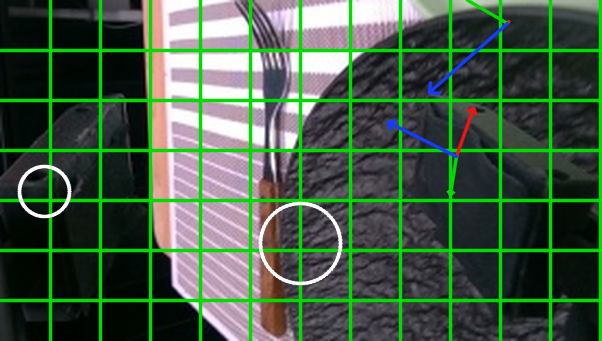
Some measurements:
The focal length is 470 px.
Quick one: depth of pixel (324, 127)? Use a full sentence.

Looking through the camera, pixel (324, 127) is about 8.3 inches away.

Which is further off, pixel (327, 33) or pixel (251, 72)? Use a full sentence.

Checking pixel (327, 33) against pixel (251, 72), the farther from the camera turns out to be pixel (251, 72).

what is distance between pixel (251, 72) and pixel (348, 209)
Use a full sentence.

From pixel (251, 72) to pixel (348, 209) it is 4.6 inches.

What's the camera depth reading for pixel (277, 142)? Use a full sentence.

Pixel (277, 142) has a depth from the camera of 10.9 inches.

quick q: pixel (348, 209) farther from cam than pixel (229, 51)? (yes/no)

no

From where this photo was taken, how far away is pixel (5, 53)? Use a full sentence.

The distance between the camera and pixel (5, 53) comes out to 40.9 inches.

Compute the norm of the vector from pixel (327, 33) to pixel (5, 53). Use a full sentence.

Between pixel (327, 33) and pixel (5, 53), the distance is 43.6 inches.

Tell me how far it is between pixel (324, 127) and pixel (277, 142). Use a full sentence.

Between pixel (324, 127) and pixel (277, 142), the distance is 2.7 inches.

